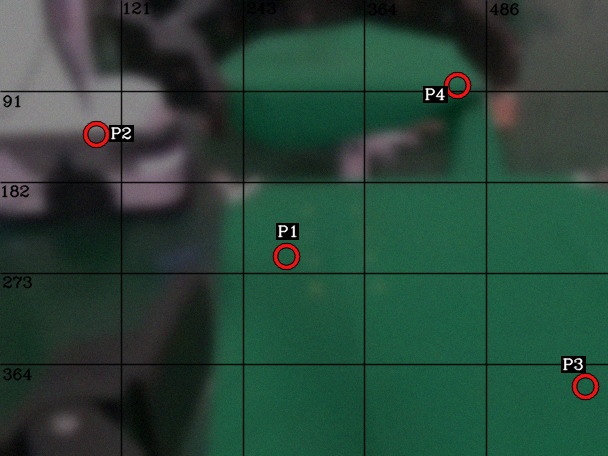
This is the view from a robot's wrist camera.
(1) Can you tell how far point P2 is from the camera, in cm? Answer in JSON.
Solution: {"estimate_cm": 203.4}
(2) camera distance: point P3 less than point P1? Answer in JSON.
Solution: {"estimate": true}
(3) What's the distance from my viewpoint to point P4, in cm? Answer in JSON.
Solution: {"estimate_cm": 145.1}
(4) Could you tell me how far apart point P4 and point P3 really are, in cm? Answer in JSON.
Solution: {"estimate_cm": 82.2}
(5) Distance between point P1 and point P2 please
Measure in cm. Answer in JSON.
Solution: {"estimate_cm": 119.2}
